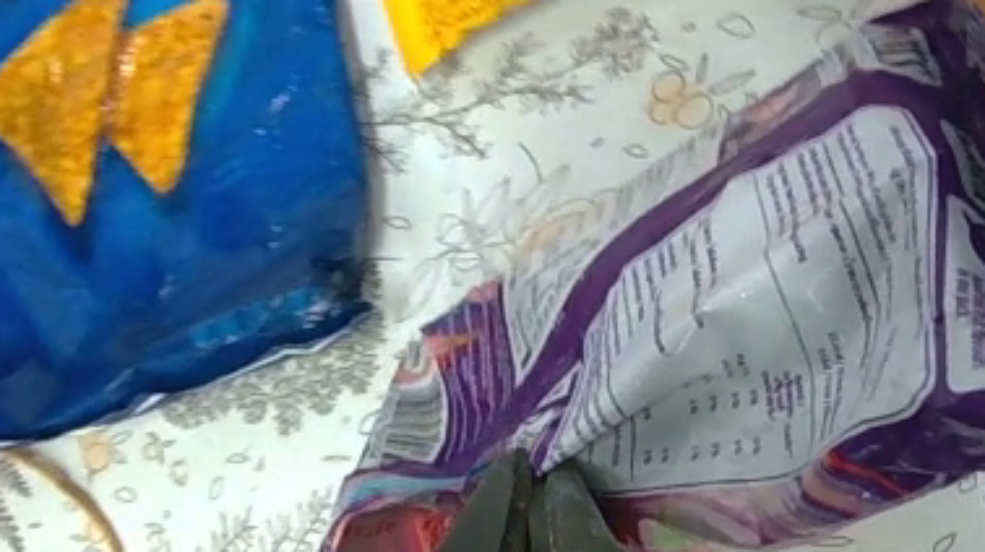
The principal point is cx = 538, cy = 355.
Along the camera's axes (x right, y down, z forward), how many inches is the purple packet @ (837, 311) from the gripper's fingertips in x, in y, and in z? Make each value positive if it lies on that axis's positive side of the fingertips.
(1.4, -0.9, -1.1)
